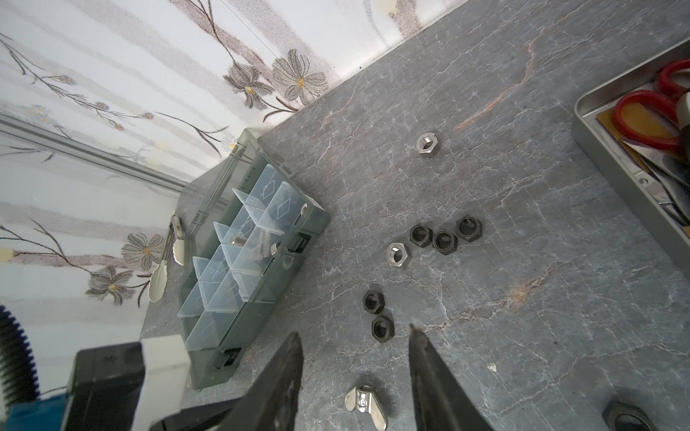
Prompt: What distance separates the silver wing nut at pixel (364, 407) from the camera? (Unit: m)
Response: About 0.229 m.

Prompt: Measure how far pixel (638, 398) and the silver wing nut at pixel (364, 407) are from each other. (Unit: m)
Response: Looks like 0.194 m.

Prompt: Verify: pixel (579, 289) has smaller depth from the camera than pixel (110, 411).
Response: No

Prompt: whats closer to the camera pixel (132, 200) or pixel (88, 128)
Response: Pixel (88, 128), by the look of it.

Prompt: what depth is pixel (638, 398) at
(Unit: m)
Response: It's roughly 0.148 m from the lens.

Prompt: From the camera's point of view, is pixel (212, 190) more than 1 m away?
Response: No

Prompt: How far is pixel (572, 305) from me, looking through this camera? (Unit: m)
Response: Around 0.177 m.

